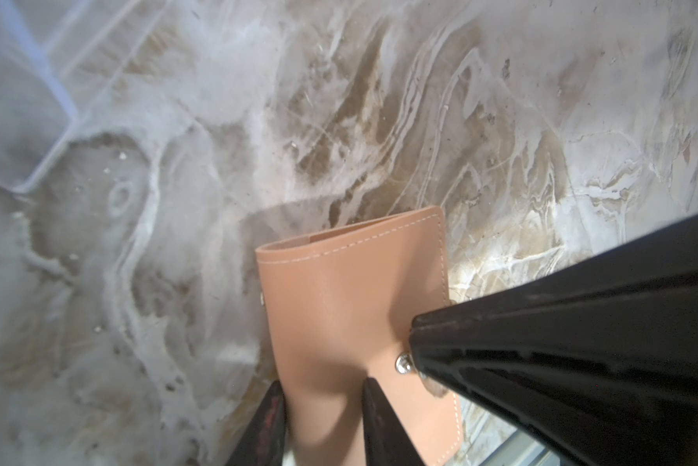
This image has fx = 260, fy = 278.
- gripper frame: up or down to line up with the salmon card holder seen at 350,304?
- up
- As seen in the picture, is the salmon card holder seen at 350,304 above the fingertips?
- yep
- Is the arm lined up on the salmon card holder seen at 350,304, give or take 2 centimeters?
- nope
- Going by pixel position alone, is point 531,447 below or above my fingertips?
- below
